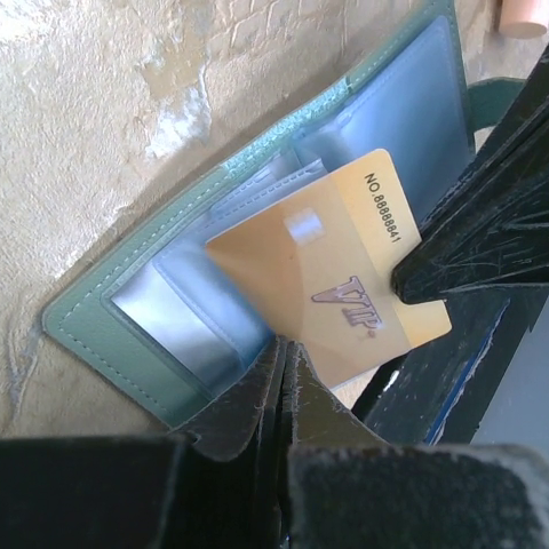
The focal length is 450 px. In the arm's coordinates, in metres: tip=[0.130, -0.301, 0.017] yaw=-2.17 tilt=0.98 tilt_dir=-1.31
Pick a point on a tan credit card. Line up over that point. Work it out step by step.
Tan credit card: pixel (315, 260)
Where the gripper would land: (267, 345)
Gap right in the image ≈ 0.002 m
Gap up in the image ≈ 0.031 m
Image right, in the arm's axes = (cos(yaw), sin(yaw)) = (cos(-2.17), sin(-2.17)) = (-0.564, -0.826)
Image up, in the arm's axes = (-sin(yaw), cos(yaw)) = (0.826, -0.564)
Move = gap right * image right + gap up * image up = 0.002 * (-0.564, -0.826) + 0.031 * (0.826, -0.564) = (0.024, -0.019) m
Target = tip + move = (0.130, -0.301) + (0.024, -0.019) = (0.154, -0.320) m
Length of the move = sqrt(0.024^2 + (-0.019)^2) = 0.031 m
Lined up already (within 0.02 m)? 0.031 >= 0.02, so no
